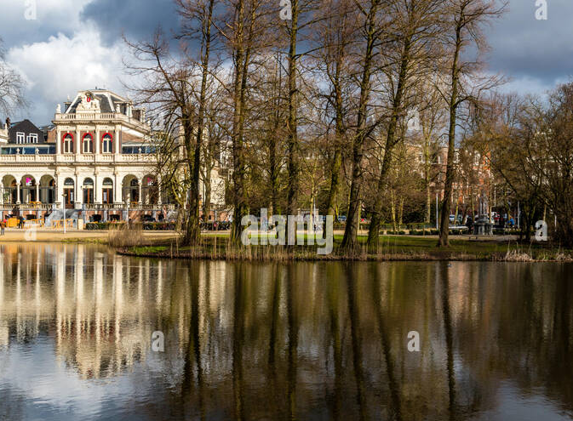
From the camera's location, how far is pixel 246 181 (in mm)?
34631

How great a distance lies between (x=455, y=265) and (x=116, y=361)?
24941 millimetres

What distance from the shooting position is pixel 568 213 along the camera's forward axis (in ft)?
137

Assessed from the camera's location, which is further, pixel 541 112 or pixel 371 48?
pixel 541 112

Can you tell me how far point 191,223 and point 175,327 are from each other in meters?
22.4

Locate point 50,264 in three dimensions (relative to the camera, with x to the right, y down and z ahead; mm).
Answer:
(-10548, 2453, 31020)

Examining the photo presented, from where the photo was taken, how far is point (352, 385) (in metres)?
9.89

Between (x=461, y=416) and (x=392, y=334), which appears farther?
(x=392, y=334)

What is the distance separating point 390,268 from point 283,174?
7.68m

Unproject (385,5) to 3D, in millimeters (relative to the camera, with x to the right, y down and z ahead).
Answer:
(4773, -9853, 34616)

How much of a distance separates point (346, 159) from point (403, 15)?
7539 mm

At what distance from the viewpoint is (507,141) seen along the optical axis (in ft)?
135

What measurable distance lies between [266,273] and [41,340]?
1502cm

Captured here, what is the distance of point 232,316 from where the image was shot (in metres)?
16.3

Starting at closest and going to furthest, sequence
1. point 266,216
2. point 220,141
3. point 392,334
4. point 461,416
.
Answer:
1. point 461,416
2. point 392,334
3. point 220,141
4. point 266,216

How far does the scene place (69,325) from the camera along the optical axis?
15.0m

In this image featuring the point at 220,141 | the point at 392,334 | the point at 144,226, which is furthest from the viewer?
the point at 144,226

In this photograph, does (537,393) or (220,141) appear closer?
(537,393)

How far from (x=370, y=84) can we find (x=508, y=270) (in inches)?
448

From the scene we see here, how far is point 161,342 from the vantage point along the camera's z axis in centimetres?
1316

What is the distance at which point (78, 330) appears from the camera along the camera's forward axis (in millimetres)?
14431

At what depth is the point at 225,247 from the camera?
37.5m

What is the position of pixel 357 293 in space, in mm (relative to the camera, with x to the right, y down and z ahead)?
(2153, 2551, 21060)
